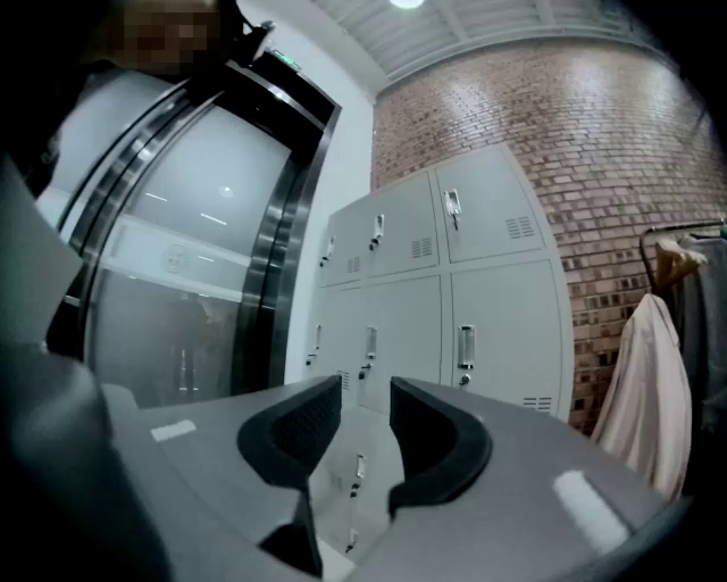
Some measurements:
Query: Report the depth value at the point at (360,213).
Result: 770 millimetres
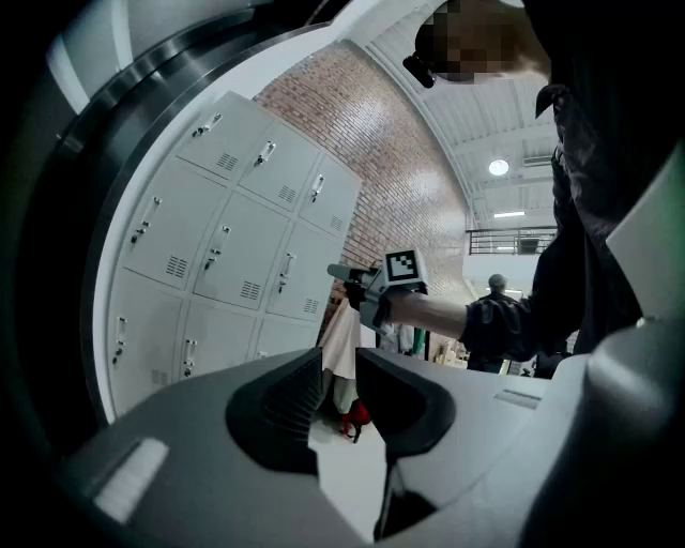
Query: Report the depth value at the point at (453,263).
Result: 3414 millimetres
